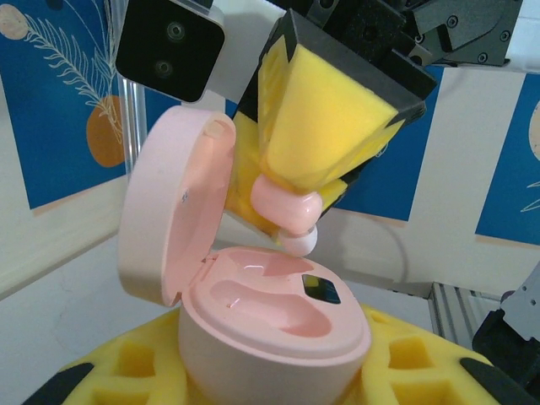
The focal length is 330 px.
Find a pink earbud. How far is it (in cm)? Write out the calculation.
Pixel: (295, 213)
Edges: (252, 206), (315, 227)
Size in the image = √((315 − 252)² + (227 − 206)²) = 66 px
Real size ≈ 1.9 cm
Depth = focal length × real size / size in the image = 330 × 1.9 / 66 = 9.5 cm
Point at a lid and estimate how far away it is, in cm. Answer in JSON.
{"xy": [180, 176], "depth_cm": 5.9}
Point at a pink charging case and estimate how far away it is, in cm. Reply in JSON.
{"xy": [274, 329], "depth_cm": 5.8}
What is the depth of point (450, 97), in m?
0.58
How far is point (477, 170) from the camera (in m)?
0.61
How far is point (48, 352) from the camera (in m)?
0.47
